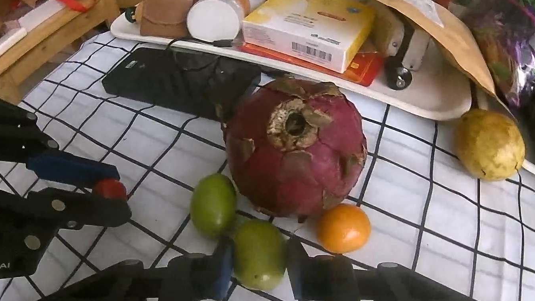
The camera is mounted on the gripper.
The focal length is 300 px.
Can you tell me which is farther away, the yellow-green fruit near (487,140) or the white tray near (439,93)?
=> The white tray
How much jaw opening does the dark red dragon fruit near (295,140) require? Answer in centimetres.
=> Approximately 7.1 cm
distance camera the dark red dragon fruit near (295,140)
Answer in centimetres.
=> Approximately 13.0 cm
